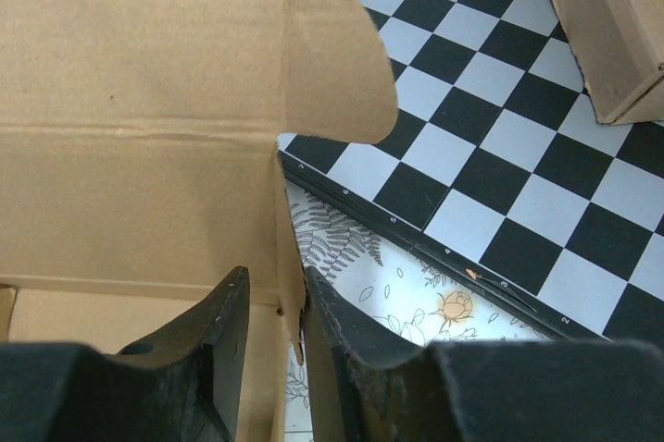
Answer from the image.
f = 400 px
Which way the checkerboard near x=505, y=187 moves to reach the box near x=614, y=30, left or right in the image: right.
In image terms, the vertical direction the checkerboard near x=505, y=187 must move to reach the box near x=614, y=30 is up.
